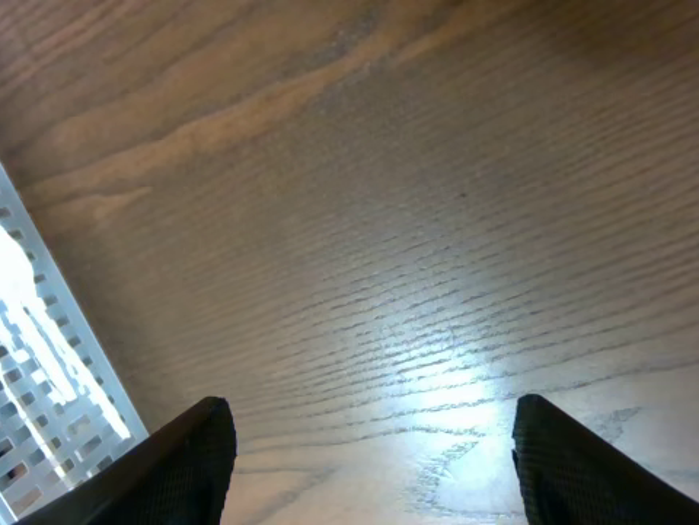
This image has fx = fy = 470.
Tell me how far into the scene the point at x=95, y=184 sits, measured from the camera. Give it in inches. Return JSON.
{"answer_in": 10.2}

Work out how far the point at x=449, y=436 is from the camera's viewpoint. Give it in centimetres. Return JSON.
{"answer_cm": 24.2}

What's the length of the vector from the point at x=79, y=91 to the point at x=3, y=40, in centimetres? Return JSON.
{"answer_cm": 5.0}

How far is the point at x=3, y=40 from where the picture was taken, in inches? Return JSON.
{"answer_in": 9.9}

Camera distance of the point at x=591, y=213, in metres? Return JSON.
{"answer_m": 0.192}

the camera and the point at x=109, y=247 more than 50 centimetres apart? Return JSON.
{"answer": false}

